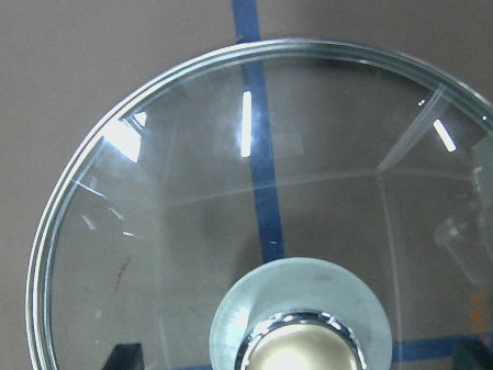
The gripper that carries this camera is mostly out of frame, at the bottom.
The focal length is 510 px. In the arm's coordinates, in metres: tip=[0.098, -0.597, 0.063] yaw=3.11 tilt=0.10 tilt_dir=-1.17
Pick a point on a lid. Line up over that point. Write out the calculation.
Lid: at (297, 215)
Spot straight below the gripper: (297, 350)
Gap right in the picture ≈ 0.000 m
Gap up in the picture ≈ 0.036 m
Picture right, in the arm's axes = (cos(yaw), sin(yaw)) = (cos(3.11), sin(3.11)) = (-1.000, 0.032)
Picture up, in the arm's axes = (-sin(yaw), cos(yaw)) = (-0.032, -1.000)
Move = gap right · picture right + gap up · picture up = 0.000 · (-1.000, 0.032) + 0.036 · (-0.032, -1.000) = (-0.001, -0.036) m
Goal = tip + move = (0.098, -0.597) + (-0.001, -0.036) = (0.097, -0.633) m
Length of the move = √((-0.001)² + (-0.036)²) = 0.036 m
Lined up before the move (within 0.02 m)? 0.036 ≥ 0.02, so no
